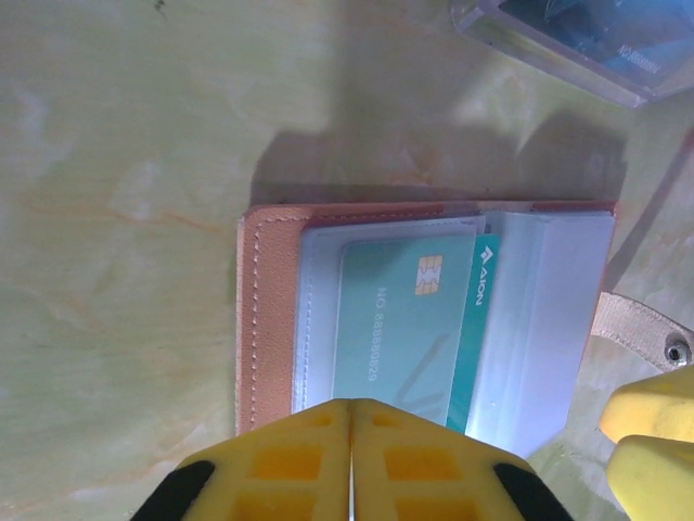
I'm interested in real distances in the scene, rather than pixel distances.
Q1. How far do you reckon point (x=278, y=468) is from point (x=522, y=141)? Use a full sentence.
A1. The Euclidean distance from point (x=278, y=468) to point (x=522, y=141) measures 0.121 meters.

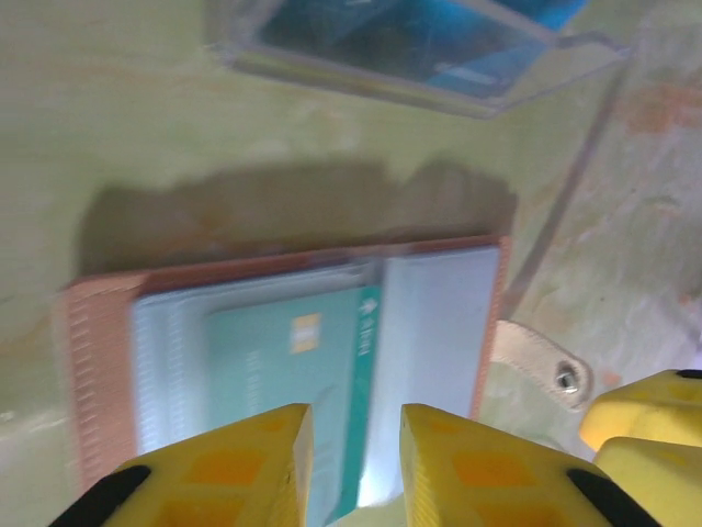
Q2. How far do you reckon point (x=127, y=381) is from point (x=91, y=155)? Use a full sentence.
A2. The Euclidean distance from point (x=127, y=381) to point (x=91, y=155) measures 0.049 meters.

